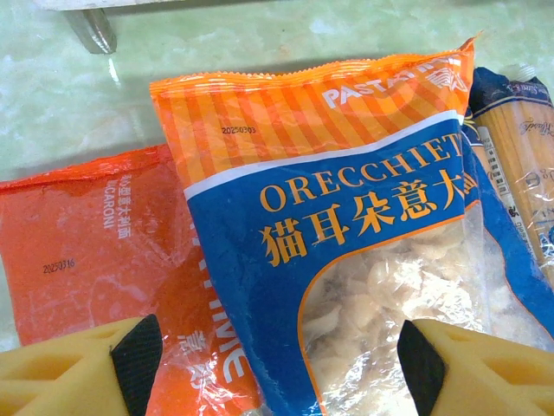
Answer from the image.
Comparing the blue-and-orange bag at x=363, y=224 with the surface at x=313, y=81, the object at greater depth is the surface at x=313, y=81.
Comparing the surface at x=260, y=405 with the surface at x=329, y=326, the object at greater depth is the surface at x=260, y=405.
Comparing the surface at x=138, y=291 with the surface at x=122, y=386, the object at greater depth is the surface at x=138, y=291.
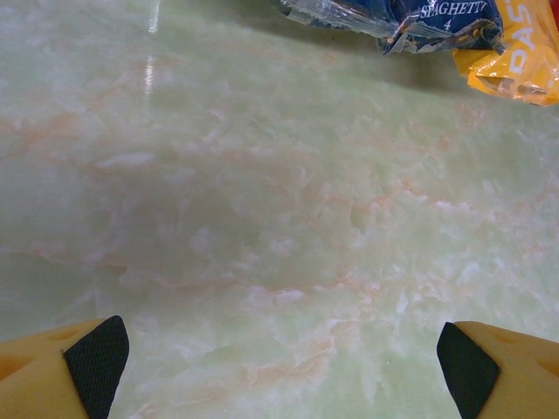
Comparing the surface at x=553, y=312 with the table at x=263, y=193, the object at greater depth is the surface at x=553, y=312.
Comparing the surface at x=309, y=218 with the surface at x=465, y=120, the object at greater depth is the surface at x=465, y=120.
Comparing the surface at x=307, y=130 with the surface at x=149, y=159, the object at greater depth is the surface at x=307, y=130.
